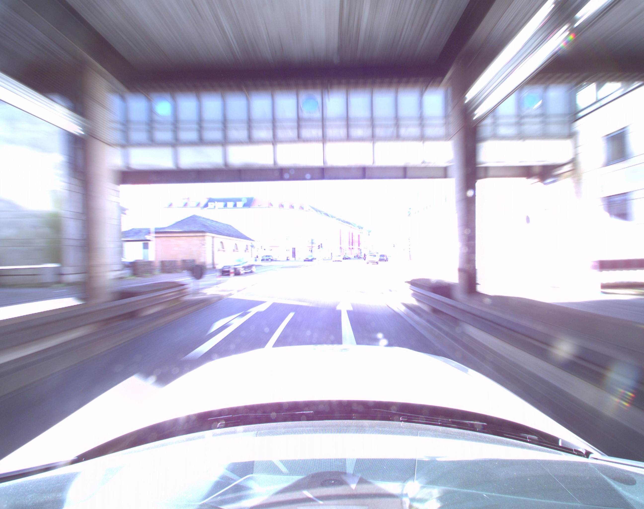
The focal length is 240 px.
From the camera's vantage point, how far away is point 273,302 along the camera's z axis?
7.67 meters

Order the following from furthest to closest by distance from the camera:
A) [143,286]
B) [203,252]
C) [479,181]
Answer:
[203,252]
[143,286]
[479,181]

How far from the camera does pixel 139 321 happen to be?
5.24m

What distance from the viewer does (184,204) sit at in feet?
229

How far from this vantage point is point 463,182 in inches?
190

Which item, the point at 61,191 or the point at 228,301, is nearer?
the point at 228,301

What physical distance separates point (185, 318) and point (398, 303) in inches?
226

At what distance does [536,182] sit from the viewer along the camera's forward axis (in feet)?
45.2

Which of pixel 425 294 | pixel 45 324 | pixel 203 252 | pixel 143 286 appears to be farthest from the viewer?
pixel 203 252

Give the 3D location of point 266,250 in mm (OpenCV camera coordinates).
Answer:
(-16844, -618, 68102)

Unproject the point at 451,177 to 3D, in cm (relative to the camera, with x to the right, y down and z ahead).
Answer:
(270, -161, 521)

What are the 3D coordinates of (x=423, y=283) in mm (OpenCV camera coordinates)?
(2428, 750, 6020)

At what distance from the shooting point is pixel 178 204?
69497mm

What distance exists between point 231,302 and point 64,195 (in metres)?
10.6

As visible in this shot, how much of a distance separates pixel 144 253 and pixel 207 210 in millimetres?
36873

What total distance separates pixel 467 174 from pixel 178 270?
21.1m

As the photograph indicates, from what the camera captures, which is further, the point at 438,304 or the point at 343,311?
the point at 343,311

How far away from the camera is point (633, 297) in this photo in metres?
6.30

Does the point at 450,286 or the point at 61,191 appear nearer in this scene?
the point at 450,286

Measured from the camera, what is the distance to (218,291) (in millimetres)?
10182

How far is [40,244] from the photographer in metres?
11.2

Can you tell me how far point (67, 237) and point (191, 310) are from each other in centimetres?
975

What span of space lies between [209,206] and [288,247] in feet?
83.0
